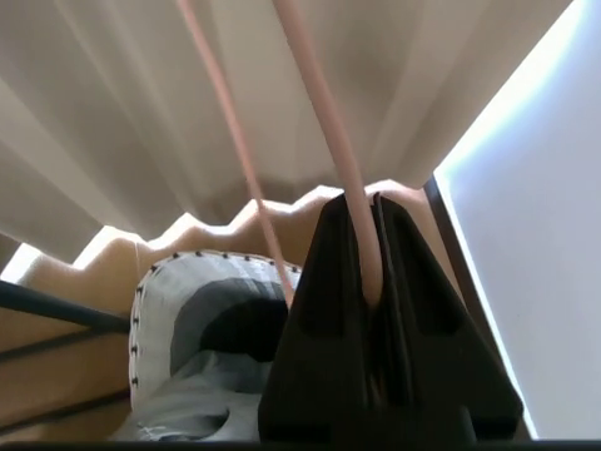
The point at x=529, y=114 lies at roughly 0.68 m from the camera.
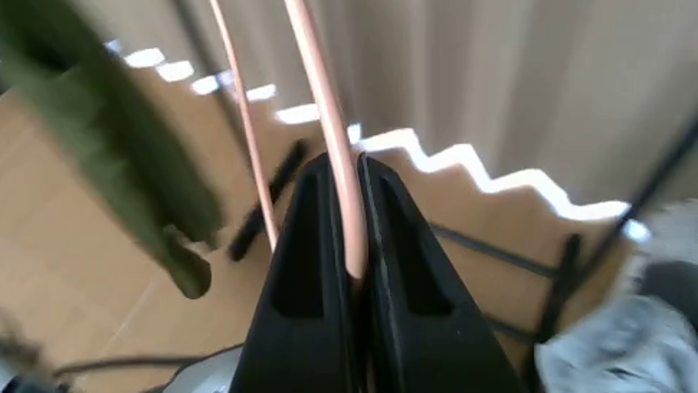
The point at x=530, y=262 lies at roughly 1.06 m from the camera.
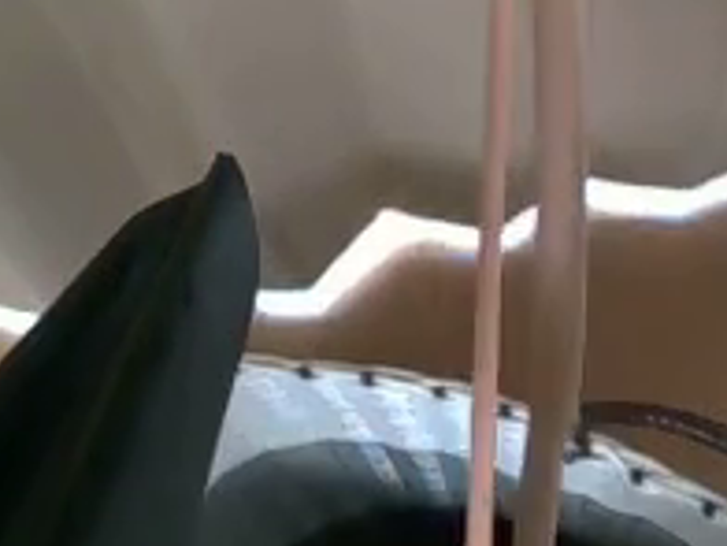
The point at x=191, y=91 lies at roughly 0.84 m from the camera.
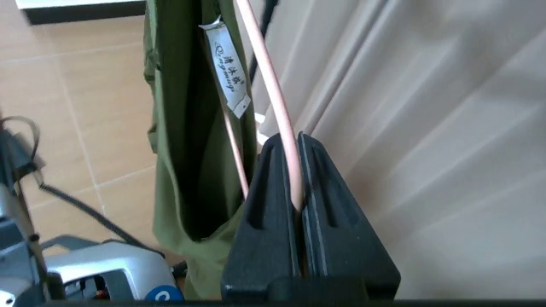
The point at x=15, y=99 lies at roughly 1.21 m from the camera.
